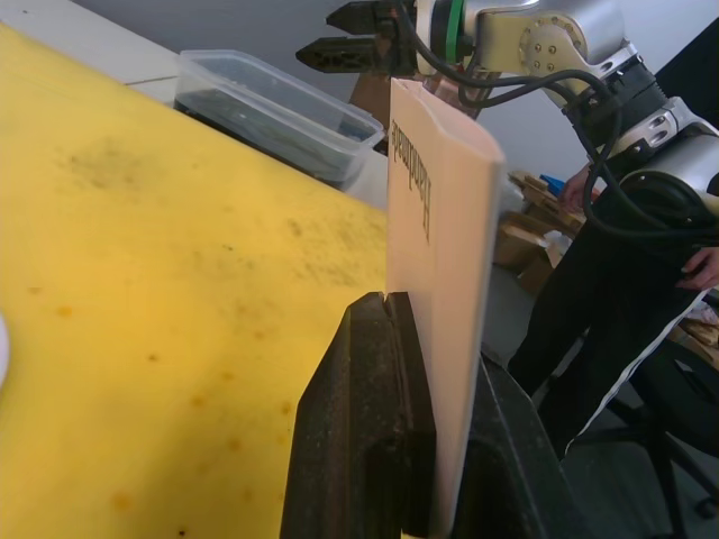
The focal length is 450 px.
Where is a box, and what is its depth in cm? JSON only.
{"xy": [230, 90], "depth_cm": 39.2}
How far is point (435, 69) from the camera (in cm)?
33.4
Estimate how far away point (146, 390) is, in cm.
16.2
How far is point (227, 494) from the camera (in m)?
0.146
